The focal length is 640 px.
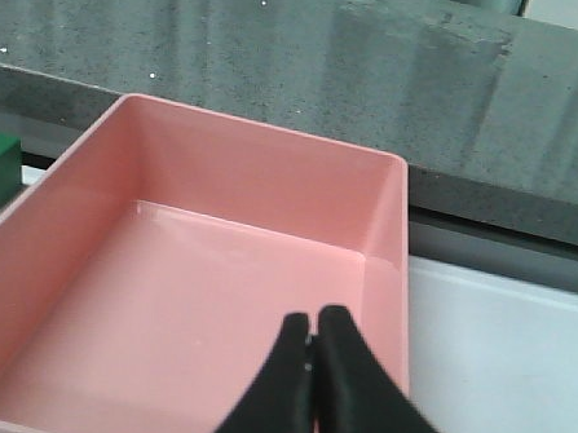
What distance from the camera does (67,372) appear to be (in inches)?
16.13

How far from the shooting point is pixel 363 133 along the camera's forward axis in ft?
1.872

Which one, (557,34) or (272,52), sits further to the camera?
(557,34)

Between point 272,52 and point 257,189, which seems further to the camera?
point 272,52

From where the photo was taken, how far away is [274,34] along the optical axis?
75.6 cm

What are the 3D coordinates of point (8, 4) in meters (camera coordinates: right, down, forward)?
(-0.288, -0.218, 0.660)

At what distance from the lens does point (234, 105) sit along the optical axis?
1.862 feet

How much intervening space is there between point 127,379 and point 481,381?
25.3 centimetres

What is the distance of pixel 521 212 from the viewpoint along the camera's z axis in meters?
0.545

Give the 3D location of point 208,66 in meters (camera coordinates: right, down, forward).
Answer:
(-0.080, -0.149, 0.631)

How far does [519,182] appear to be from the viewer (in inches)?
21.46

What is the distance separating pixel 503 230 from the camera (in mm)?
575

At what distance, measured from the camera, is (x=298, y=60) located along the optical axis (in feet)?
2.281

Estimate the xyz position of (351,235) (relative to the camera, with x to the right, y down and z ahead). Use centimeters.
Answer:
(5.5, 1.7, 56.5)

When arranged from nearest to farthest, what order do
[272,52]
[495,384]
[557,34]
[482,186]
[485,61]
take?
[495,384] → [482,186] → [272,52] → [485,61] → [557,34]

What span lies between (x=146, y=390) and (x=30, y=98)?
0.945ft

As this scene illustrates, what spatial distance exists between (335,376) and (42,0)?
0.709 meters

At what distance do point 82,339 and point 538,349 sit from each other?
35.0 cm

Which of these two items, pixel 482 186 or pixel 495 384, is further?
pixel 482 186

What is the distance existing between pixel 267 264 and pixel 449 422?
187 millimetres

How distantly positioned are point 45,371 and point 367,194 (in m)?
0.278

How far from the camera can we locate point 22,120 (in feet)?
1.877

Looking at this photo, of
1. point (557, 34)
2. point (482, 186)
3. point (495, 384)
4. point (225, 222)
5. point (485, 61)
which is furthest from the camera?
point (557, 34)
